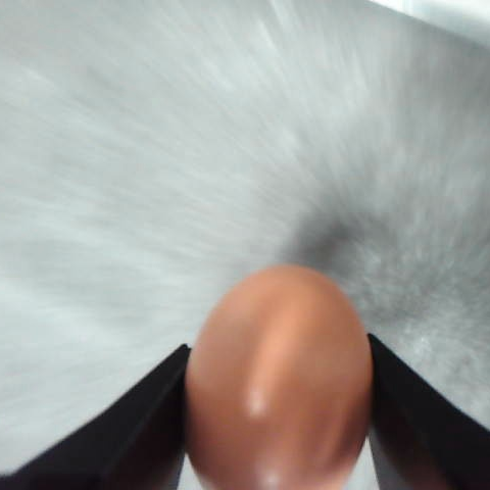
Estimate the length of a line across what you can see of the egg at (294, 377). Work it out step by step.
Real size ≈ 3.8 cm
Endpoints: (185, 377), (372, 377)
Apparent size = 372 - 185 = 187 px
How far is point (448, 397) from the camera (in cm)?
14.9
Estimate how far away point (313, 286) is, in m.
0.099
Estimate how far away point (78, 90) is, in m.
0.161
